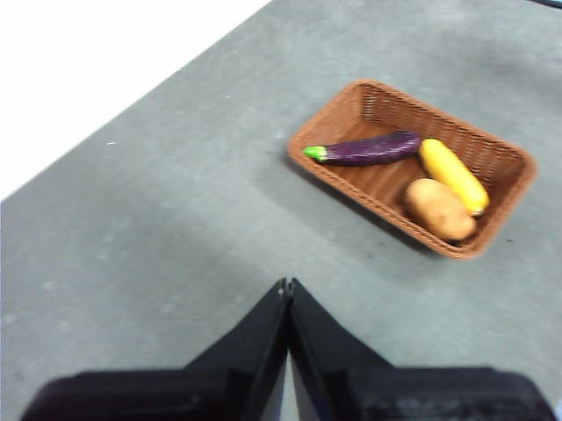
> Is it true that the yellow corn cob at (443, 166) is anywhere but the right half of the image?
no
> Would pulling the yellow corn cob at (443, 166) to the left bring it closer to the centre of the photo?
yes
